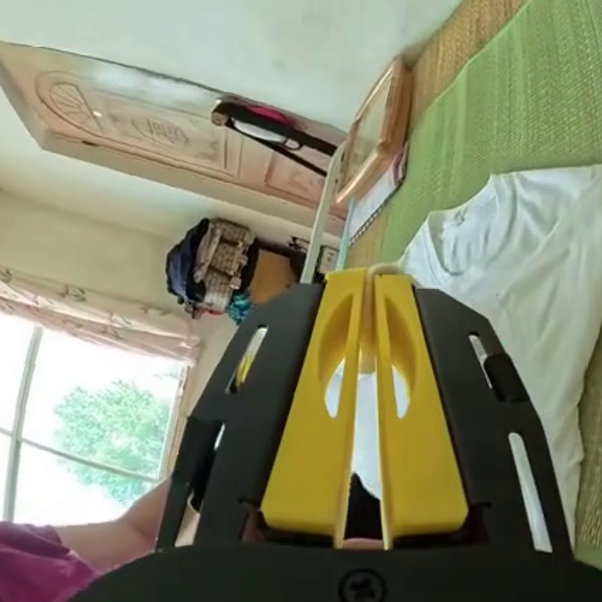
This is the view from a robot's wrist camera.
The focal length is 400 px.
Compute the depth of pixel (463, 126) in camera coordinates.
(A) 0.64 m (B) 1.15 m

A

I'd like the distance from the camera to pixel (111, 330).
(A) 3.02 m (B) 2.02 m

A

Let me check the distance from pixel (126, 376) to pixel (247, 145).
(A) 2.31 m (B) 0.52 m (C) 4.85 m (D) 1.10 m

A

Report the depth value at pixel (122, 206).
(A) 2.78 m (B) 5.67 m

A

